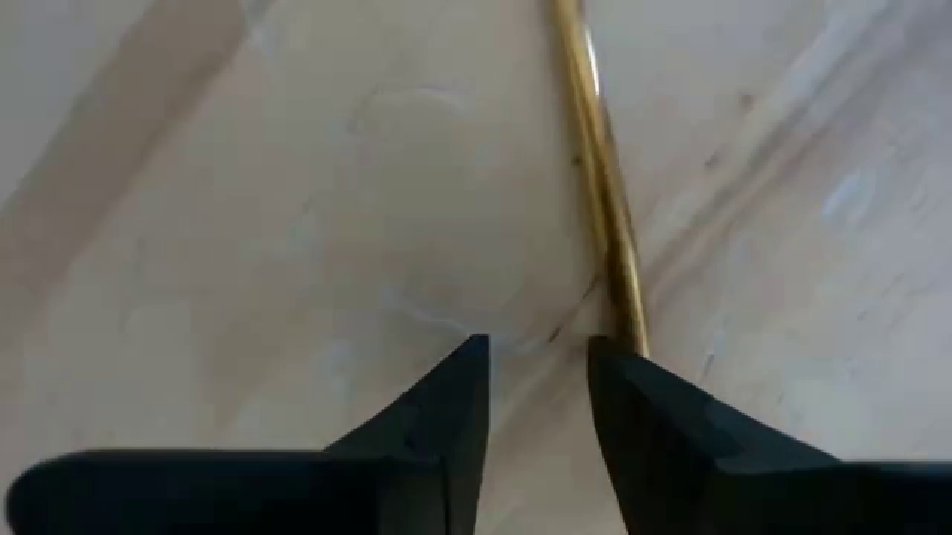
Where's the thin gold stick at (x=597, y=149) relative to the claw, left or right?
right
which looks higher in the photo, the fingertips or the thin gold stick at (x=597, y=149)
the thin gold stick at (x=597, y=149)
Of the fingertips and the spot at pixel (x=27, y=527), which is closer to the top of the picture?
the fingertips
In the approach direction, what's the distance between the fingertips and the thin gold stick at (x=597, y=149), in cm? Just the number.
0.9
